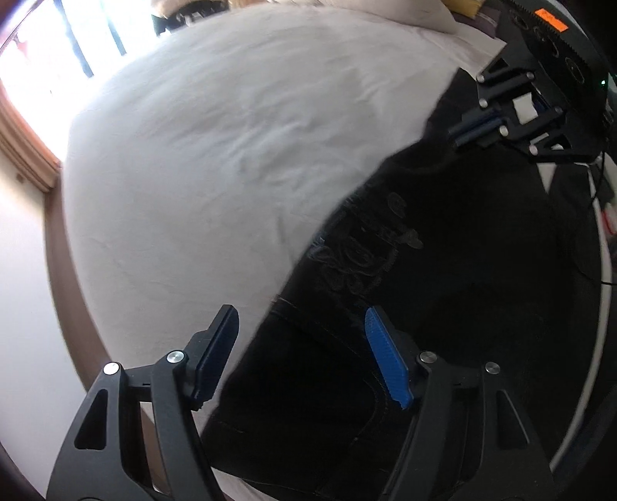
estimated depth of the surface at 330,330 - 15 centimetres
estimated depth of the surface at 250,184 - 20 centimetres
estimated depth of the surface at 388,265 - 17 centimetres
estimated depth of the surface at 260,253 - 17 centimetres
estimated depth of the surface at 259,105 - 25 centimetres
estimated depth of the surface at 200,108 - 26 centimetres
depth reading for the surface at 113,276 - 16 centimetres
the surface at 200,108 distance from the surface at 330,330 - 30 centimetres
